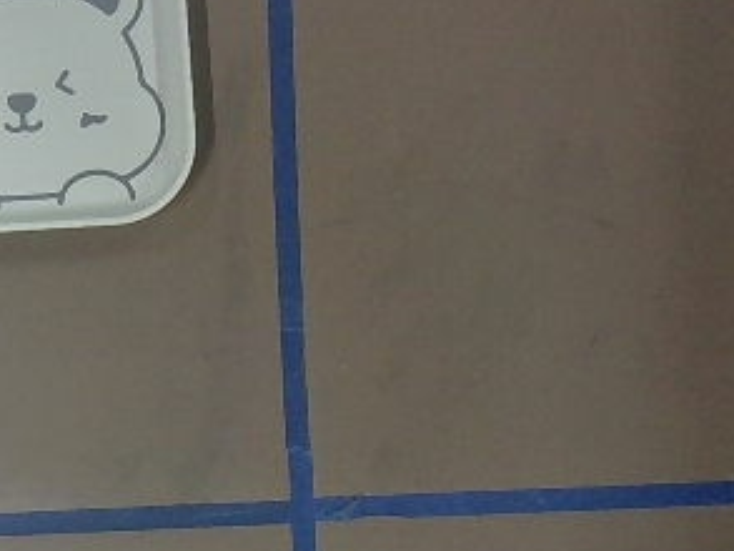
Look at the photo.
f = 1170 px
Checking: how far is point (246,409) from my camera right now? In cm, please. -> Depth: 48.2 centimetres.
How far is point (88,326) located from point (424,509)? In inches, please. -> ~6.3 inches
